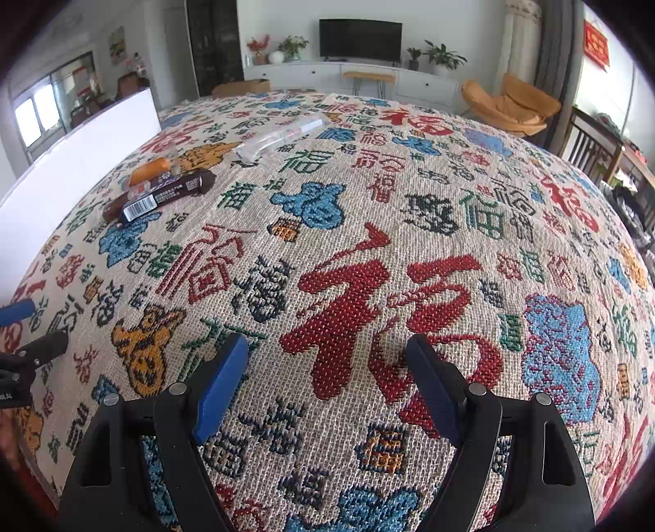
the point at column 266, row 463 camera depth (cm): 8
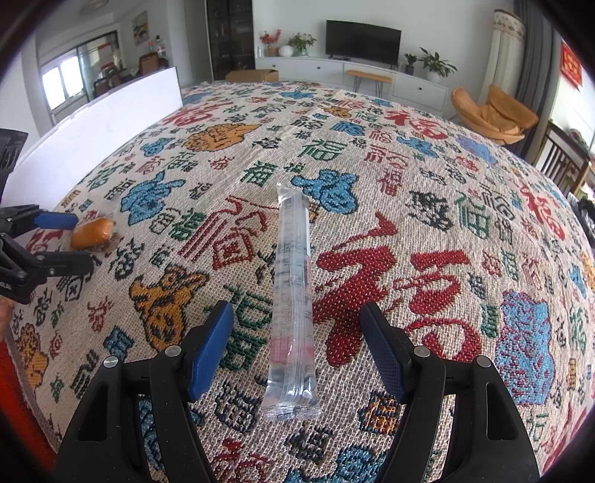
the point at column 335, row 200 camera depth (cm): 18
